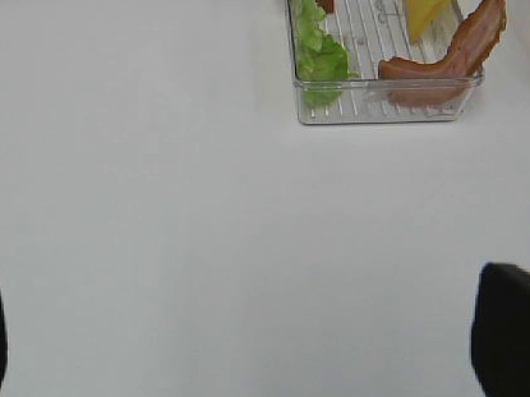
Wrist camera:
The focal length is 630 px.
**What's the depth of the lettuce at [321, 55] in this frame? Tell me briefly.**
Roughly 18.8 in.

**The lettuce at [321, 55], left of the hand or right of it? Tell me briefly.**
Right, as far as I can tell.

